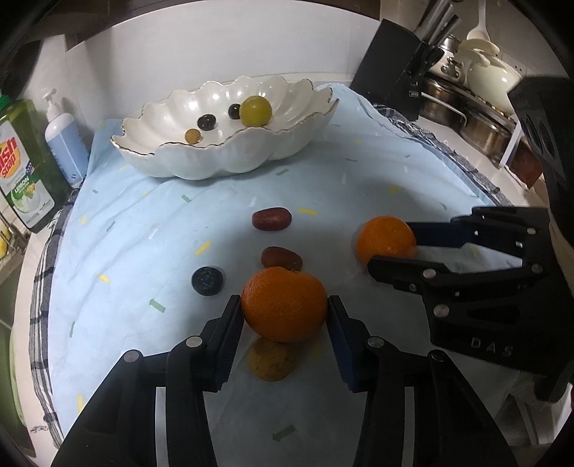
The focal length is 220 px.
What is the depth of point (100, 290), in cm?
13.8
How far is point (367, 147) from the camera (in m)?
0.269
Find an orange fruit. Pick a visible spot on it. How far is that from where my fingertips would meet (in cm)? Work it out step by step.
Where the fingertips would meet: at (283, 301), depth ~ 13.1 cm
Orange fruit: at (283, 304), depth ~ 10.1 cm
Forward = object depth - fingertip depth = 10.1 - 13.1 = -3.0 cm
Right of the fingertips ~ 0.0 cm
Down from the fingertips ~ -0.7 cm
Straight-line distance = sqrt(forward**2 + right**2 + down**2) = sqrt((-3.0)**2 + 0.0**2 + (-0.7)**2) = 3.1 cm
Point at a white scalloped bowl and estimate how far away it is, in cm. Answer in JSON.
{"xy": [152, 143], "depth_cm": 25.0}
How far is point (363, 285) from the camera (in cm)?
15.0
